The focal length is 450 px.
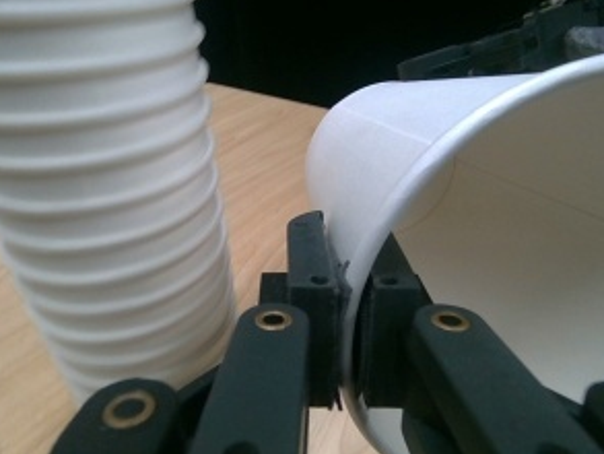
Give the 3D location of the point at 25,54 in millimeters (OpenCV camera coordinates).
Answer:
(-73, -45, 114)

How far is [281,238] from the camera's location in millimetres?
357

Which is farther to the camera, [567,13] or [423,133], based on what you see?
[567,13]

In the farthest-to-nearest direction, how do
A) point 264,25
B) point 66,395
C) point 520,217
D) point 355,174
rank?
point 264,25
point 66,395
point 520,217
point 355,174

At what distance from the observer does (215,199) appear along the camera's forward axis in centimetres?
18.1

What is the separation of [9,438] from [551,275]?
258 millimetres

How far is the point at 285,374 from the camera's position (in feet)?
0.20

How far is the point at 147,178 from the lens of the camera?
0.14m

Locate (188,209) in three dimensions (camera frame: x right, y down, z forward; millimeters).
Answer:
(-41, -6, 161)

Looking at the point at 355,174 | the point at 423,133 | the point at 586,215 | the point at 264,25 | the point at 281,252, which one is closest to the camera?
the point at 423,133

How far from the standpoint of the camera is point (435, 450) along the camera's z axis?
0.226 feet

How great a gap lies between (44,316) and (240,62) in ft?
4.88

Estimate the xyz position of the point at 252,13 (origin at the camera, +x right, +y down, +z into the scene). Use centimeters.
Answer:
(-15.5, -66.3, 137.8)

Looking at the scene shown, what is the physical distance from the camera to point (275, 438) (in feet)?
0.17

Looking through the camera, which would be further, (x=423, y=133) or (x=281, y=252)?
(x=281, y=252)

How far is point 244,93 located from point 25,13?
1.796ft

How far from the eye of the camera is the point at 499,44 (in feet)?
0.82

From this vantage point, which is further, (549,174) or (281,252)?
(281,252)

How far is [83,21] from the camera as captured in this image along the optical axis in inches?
4.58

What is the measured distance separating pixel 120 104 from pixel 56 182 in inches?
1.22

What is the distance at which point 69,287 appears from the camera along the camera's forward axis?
150 millimetres

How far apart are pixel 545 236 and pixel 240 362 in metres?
0.15

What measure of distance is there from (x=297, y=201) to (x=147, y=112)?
10.73 inches
